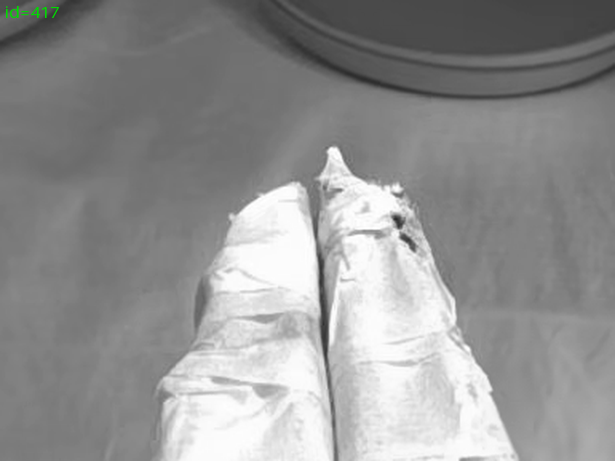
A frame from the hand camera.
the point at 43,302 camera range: 16.8 inches.
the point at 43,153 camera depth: 16.3 inches.
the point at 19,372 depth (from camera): 17.6 inches.
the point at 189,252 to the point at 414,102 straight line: 4.3 inches.
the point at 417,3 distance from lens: 18.3 inches.
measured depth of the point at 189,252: 16.4 inches.
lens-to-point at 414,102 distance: 16.6 inches.
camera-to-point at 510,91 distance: 16.5 inches.
